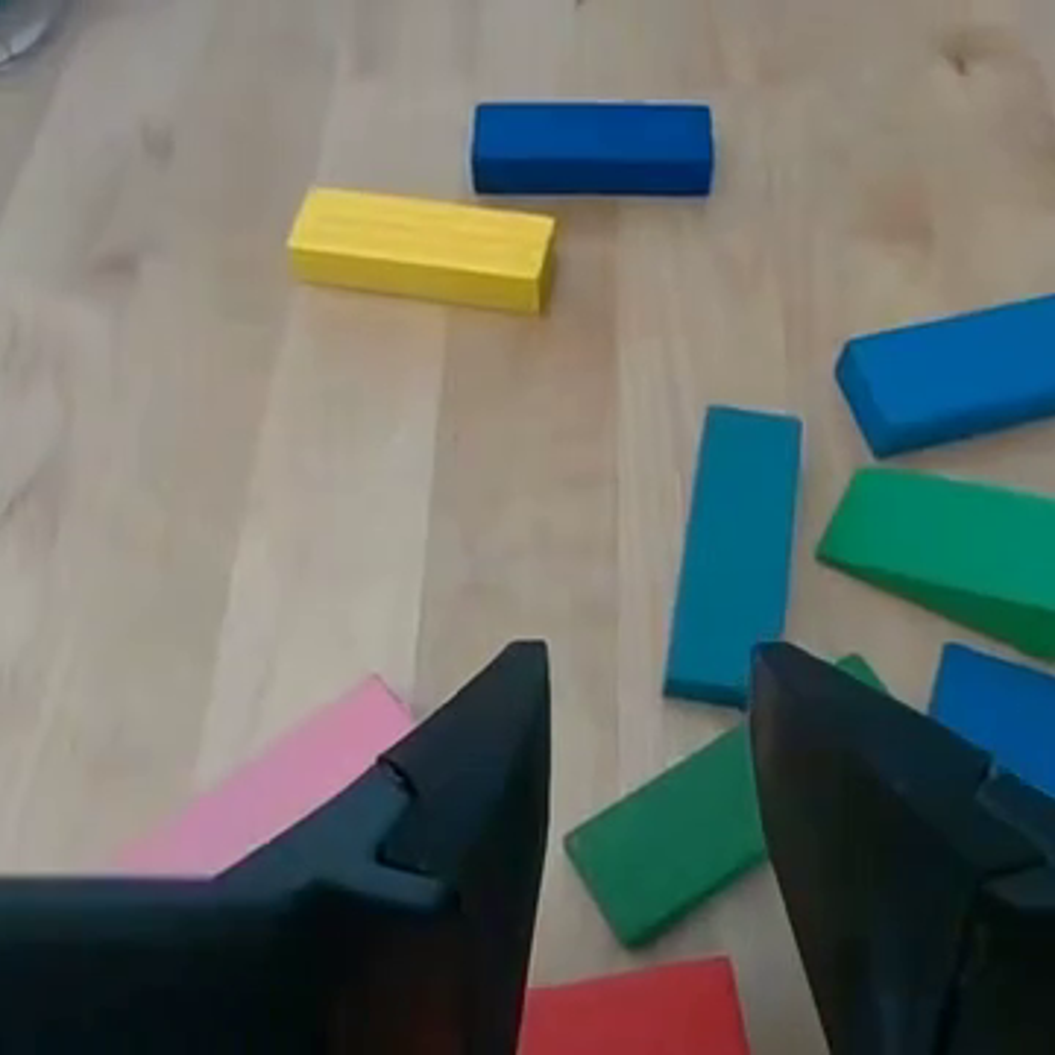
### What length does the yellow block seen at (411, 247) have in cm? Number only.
7.2

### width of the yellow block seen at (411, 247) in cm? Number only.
2.8

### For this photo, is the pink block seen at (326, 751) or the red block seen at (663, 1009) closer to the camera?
red block

